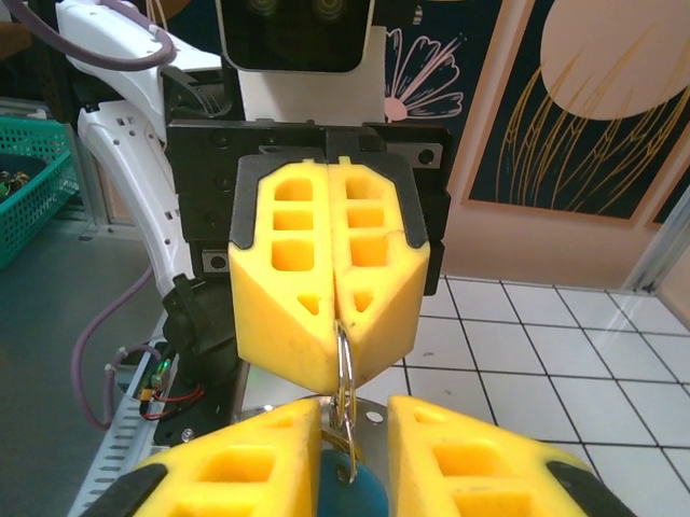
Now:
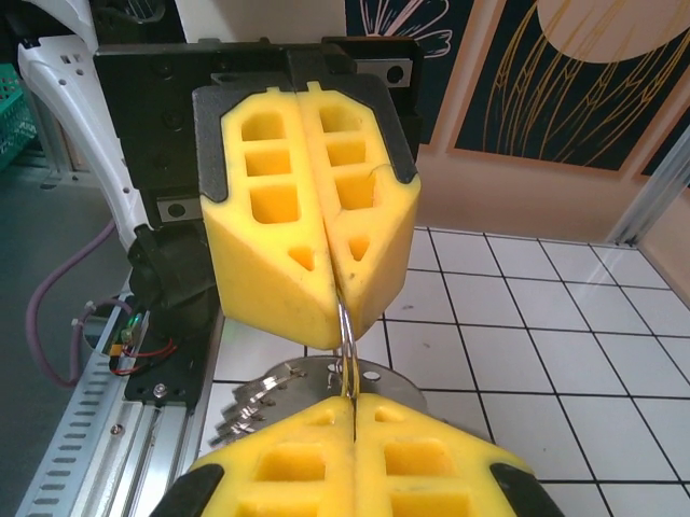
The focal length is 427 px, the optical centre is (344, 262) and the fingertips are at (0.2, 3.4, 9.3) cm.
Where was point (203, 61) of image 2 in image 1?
[254, 136]
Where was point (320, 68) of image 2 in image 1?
[353, 146]
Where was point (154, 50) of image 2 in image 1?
[217, 124]
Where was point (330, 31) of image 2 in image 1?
[370, 118]
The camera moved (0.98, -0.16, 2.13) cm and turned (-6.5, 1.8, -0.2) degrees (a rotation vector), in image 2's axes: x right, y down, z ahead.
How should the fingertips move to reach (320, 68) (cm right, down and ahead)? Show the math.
In image 1: (353, 146)
Lens distortion: small
With the camera's turn undone = (353, 146) rotated by (6.5, -1.8, 0.2) degrees = (340, 92)
Disparity in y = 92 - 68 = 24 px
Pixels from centre = 92 - 262 = -170 px
Depth = (focal length × move down - pixels from centre × move ahead) / disparity = (427 × (-0.16) - (-170) × 2.13) / 24 = (-68.32 - (-362.1)) / 24 = 293.78 / 24 = 12.2 cm
Right of the camera = (x - centre x) × depth / focal length = (320 - 344) × 12.2 / 427 = -0.7 cm
Down from the camera = (y - centre y) × depth / focal length = (68 - 262) × 12.2 / 427 = -5.5 cm
Offset = (right, down, depth) - fingertips = (-0.7, -5.5, 12.2) - (0.2, 3.4, 9.3) = (-0.9, -8.9, 2.9) cm
Between the fingers? no
